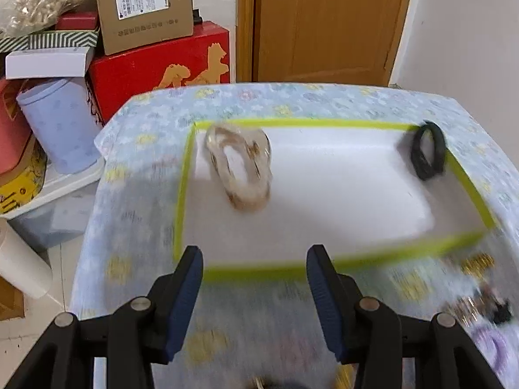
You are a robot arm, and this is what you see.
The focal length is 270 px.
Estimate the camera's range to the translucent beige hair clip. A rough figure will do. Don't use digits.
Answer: twenty centimetres
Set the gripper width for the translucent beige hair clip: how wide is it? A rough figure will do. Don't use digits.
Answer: four centimetres
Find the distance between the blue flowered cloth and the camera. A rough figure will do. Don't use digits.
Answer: sixteen centimetres
